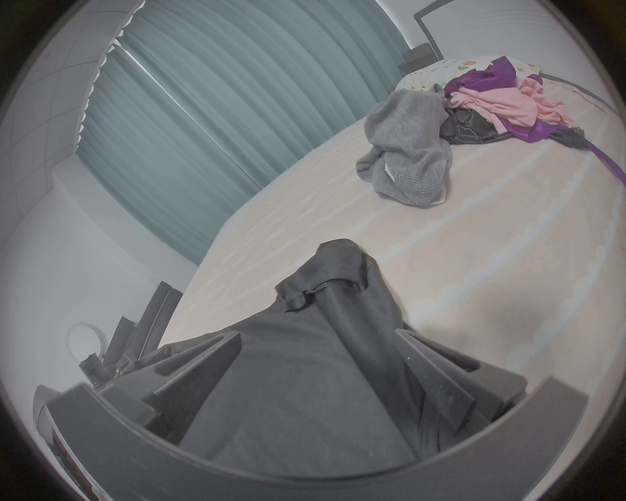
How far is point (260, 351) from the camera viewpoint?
20.5 centimetres

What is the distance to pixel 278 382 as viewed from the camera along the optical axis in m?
0.160

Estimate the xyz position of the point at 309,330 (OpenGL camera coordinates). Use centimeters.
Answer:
(-0.3, -9.1, -18.4)

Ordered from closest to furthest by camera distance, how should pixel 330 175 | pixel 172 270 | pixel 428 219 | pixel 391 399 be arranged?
pixel 391 399 → pixel 428 219 → pixel 330 175 → pixel 172 270

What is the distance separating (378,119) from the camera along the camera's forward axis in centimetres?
21.4

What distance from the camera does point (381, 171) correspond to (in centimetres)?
24.0

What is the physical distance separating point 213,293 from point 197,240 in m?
1.836

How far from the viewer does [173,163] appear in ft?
3.970

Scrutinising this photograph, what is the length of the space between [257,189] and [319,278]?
1.517m

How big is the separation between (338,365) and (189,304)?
2.275 ft

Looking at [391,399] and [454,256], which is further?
[454,256]

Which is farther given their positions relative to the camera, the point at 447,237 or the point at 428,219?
the point at 428,219

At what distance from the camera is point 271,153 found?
4.106 feet

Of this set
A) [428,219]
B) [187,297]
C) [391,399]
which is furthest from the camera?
[187,297]

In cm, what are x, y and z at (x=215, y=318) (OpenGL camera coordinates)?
(-23.3, -16.2, -35.7)

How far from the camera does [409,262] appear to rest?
16.4cm

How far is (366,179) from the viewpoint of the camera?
316 millimetres

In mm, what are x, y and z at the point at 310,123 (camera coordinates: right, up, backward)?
(-14, 970, -1097)

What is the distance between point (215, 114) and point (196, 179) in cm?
63.9

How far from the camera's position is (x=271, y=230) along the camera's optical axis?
467mm

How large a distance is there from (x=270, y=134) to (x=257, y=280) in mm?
1283

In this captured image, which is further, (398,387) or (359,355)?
(359,355)

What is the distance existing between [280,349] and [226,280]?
1.109ft
